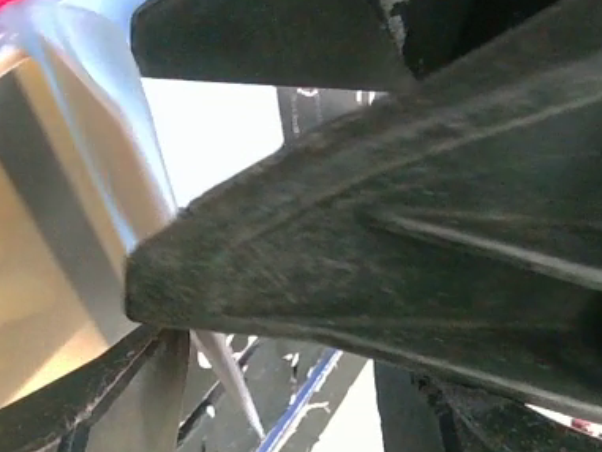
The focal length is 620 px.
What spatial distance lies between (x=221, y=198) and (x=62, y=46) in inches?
2.93

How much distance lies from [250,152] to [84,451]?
0.473 ft

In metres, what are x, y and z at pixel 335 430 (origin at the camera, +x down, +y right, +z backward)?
(0.136, 0.023, -0.406)

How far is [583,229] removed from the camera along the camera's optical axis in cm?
8.2

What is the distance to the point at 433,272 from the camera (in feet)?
0.280

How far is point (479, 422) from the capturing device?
0.269ft

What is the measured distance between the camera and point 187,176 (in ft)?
0.598

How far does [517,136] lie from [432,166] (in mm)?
10

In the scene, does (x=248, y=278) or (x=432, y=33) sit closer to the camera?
(x=248, y=278)

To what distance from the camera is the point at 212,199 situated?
78 millimetres

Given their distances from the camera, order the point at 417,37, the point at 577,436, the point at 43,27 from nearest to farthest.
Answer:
the point at 577,436 → the point at 43,27 → the point at 417,37

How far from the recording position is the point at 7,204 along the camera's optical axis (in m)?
0.125

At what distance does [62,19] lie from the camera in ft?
0.429

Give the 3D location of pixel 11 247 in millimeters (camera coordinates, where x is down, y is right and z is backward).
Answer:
(4, -61, -129)

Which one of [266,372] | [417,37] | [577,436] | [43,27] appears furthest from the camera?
[266,372]

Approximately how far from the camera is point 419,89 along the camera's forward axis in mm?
70

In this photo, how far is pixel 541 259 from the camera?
79 mm

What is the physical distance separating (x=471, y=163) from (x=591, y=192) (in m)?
0.018

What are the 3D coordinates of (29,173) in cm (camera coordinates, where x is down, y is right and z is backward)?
(-1.1, -5.7, -12.9)

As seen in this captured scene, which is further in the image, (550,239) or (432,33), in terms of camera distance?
(432,33)

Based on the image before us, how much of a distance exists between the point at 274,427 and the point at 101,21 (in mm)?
236

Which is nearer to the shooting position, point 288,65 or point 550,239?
point 550,239

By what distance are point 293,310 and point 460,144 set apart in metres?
0.032
